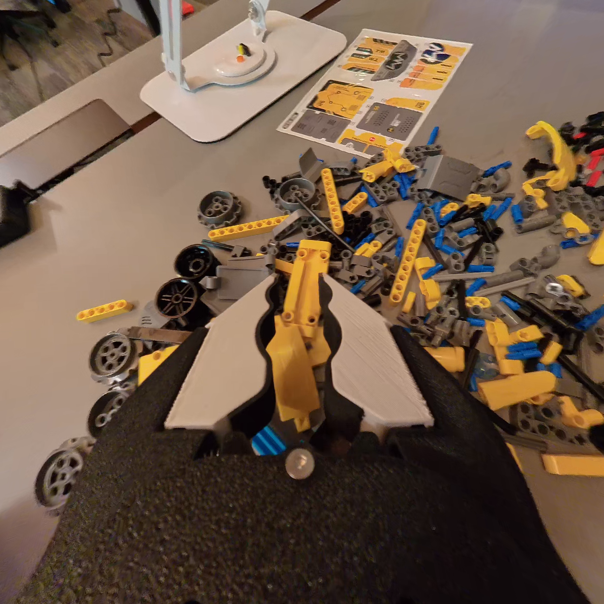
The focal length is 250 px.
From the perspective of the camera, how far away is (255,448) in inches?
5.47

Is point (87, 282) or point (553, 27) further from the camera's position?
point (553, 27)

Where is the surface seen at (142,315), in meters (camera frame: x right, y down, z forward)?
(-0.120, 0.010, 0.191)

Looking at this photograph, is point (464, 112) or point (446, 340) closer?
point (446, 340)

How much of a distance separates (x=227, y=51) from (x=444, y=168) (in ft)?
1.022

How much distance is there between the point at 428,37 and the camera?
28.7 cm

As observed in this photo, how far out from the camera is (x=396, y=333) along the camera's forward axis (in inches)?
3.62

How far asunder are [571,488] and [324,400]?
5.98 inches

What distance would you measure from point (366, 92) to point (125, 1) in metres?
2.214

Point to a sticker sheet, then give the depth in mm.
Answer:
(376, 94), 263 mm

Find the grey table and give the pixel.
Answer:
[131, 202]

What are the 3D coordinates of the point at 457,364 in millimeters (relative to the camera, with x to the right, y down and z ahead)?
(92, 37, 150)

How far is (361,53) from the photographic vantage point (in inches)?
11.54

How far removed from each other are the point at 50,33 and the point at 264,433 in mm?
3859

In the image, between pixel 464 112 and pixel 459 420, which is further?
pixel 464 112

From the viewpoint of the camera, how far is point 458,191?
0.193 metres

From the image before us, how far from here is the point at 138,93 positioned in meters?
0.323

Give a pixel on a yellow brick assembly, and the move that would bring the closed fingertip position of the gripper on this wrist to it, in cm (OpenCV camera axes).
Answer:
(305, 294), offset (0.2, 0.9, 2.3)

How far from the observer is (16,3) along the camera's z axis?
8.121 ft

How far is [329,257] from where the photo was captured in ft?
0.598
